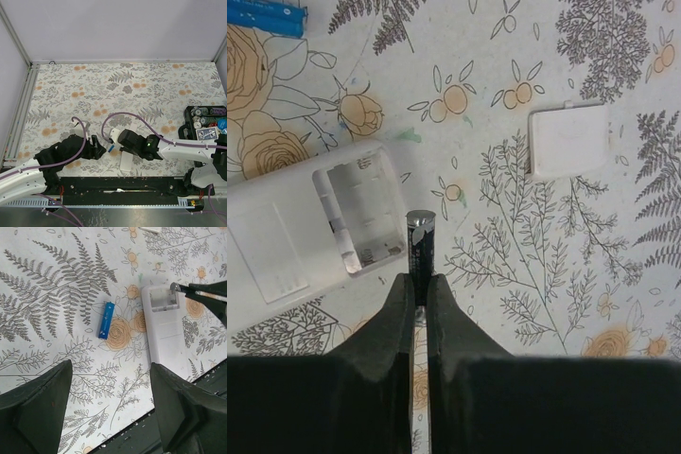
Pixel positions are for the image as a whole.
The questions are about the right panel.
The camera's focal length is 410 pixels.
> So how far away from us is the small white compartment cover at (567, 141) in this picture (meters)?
It's about 0.214 meters away.
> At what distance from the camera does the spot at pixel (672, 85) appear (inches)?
Close to 9.6 inches.
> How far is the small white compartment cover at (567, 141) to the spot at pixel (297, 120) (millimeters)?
About 132 millimeters.
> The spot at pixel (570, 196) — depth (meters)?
It's 0.234 meters away.
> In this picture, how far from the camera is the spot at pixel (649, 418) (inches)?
Around 1.2 inches.
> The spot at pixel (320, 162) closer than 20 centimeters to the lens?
Yep.
